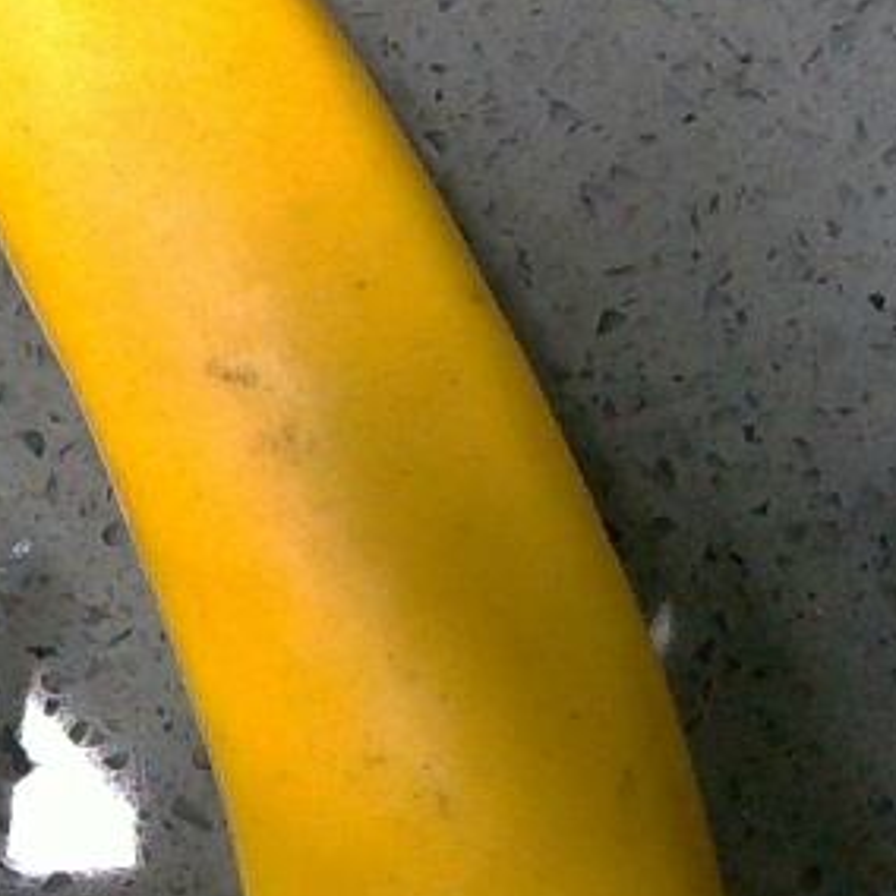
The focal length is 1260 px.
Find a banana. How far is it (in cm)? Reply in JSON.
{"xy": [408, 629], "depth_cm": 9.0}
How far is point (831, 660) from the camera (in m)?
0.129
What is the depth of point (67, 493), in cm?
12.7
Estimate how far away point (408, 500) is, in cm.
9.3
